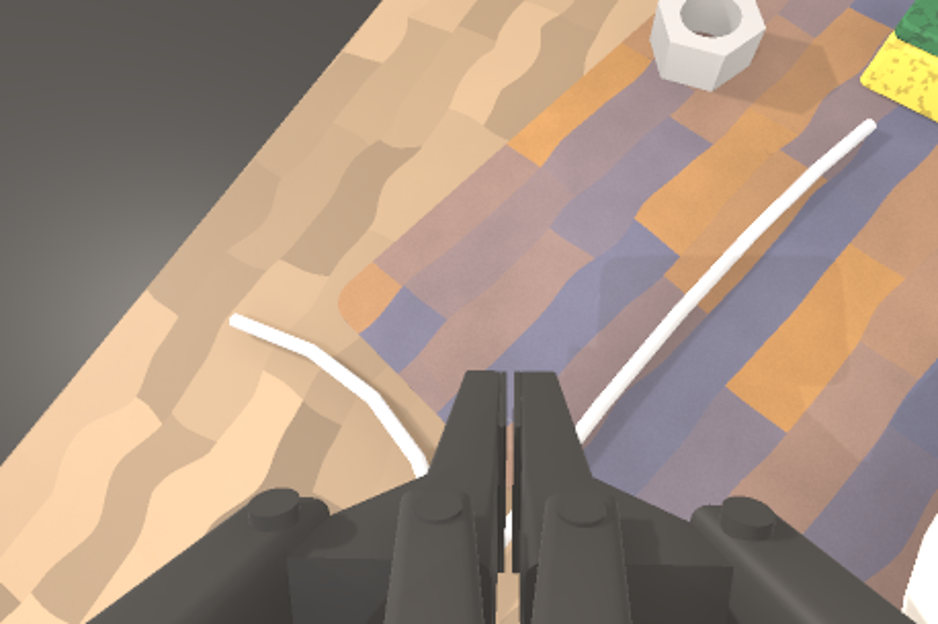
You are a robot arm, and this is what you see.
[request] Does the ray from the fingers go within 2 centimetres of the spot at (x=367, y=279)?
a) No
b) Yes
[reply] a
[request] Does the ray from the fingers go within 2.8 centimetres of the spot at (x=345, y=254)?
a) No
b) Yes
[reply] a
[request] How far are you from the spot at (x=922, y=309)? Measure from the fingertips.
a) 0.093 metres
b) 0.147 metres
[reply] b
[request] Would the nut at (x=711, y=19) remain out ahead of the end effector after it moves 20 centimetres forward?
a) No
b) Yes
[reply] a
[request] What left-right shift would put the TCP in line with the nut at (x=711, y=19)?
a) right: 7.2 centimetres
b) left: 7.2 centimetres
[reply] a
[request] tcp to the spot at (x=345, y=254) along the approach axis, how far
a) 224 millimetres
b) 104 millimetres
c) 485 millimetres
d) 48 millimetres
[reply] b
